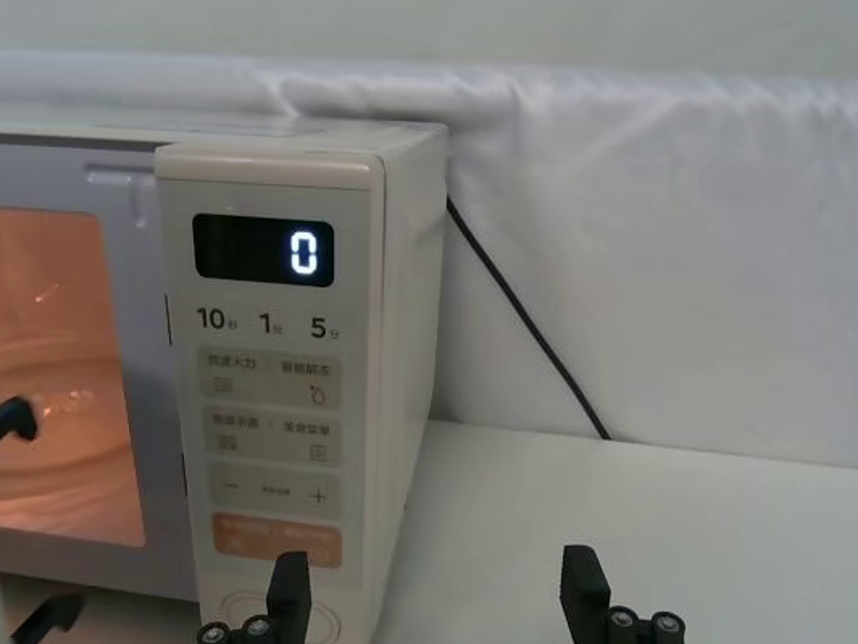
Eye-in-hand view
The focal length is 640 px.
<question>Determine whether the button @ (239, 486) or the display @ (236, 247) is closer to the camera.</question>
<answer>the display</answer>
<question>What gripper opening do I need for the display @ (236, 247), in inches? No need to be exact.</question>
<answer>1 inch</answer>
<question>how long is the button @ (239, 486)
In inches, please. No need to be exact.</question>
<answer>2 inches</answer>
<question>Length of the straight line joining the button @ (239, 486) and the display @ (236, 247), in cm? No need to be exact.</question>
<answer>10 centimeters</answer>
